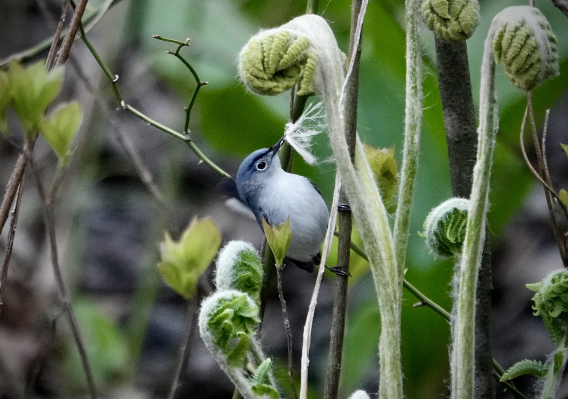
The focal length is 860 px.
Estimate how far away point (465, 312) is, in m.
0.483
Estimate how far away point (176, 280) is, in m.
0.494
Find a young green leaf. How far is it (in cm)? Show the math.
Position in the image: (188, 256)
Opposite edges: (171, 286), (210, 219)
Size in the image = √((210 − 171)² + (286 − 219)²) = 78 px
Actual size ≈ 4.5 cm
Distance from the camera = focal length × actual size / size in the image = 860 × 4.5 / 78 = 49.6 cm
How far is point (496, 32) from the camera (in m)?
0.460
